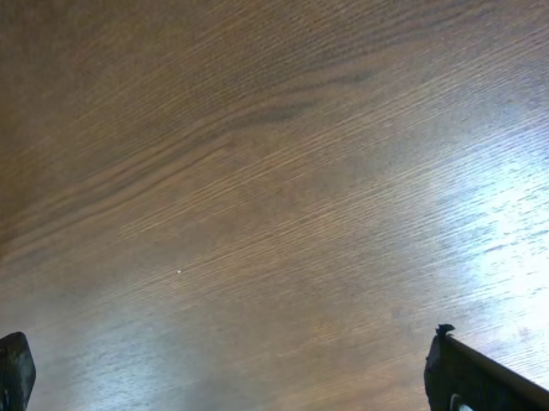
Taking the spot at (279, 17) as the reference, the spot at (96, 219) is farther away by 5 cm.
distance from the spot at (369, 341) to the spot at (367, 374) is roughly 4 cm
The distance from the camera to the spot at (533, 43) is 25 cm.
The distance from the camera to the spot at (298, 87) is 26 cm.
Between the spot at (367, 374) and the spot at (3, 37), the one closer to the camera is the spot at (3, 37).
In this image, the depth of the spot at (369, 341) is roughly 34 cm.
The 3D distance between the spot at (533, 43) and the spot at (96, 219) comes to 32 cm.
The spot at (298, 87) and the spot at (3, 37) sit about 20 cm from each other.
